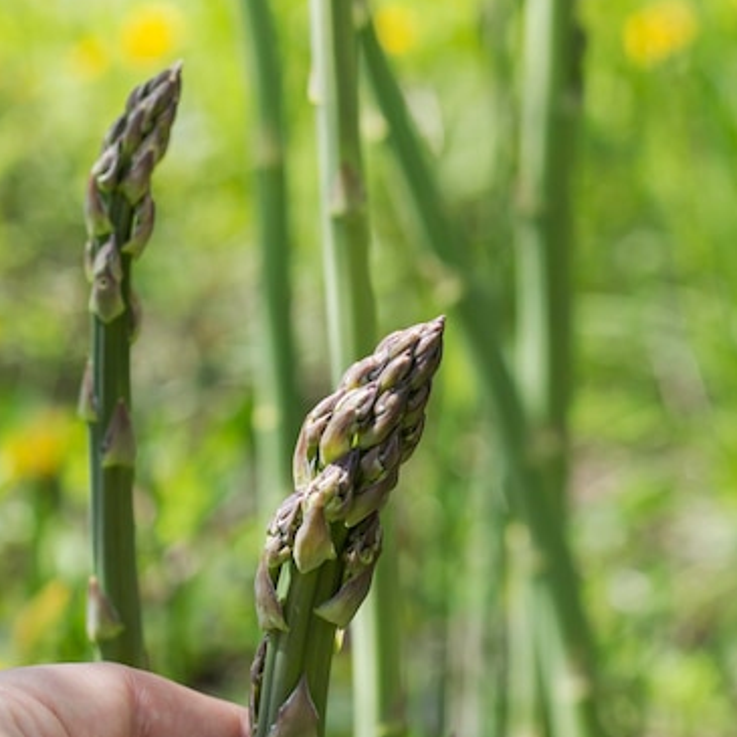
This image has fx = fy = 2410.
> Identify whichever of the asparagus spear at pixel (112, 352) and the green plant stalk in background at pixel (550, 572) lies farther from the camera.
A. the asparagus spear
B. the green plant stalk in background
B.
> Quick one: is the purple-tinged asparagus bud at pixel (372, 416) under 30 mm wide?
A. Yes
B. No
A.
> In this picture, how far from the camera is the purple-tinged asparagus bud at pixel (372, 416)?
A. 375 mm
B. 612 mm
A.
